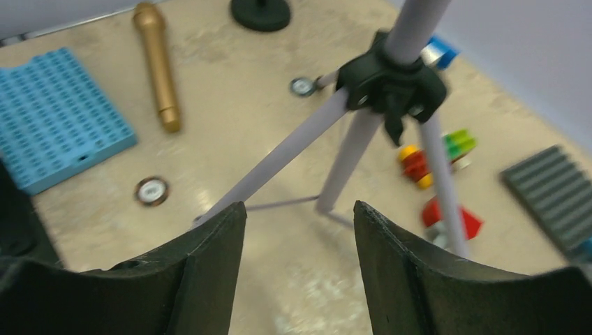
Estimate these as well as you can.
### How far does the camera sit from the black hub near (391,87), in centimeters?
16.0 cm

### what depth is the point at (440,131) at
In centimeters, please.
18.4 cm

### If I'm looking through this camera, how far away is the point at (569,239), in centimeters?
39.5 cm

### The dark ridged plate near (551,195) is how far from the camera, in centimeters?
42.6 cm

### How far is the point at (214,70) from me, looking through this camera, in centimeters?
47.7 cm

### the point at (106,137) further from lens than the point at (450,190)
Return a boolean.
true

